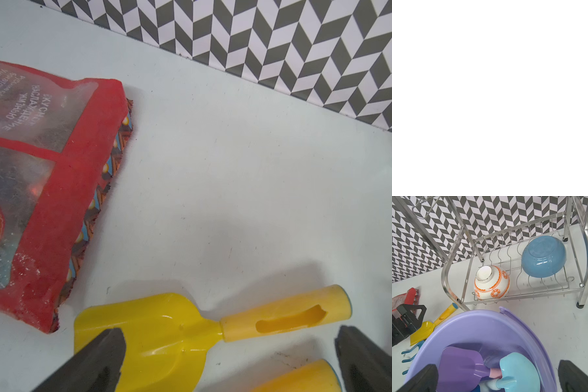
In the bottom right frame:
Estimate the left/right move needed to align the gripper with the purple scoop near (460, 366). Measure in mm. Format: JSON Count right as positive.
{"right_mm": -58}
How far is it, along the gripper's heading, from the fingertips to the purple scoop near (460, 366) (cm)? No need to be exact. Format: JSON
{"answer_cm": 9}
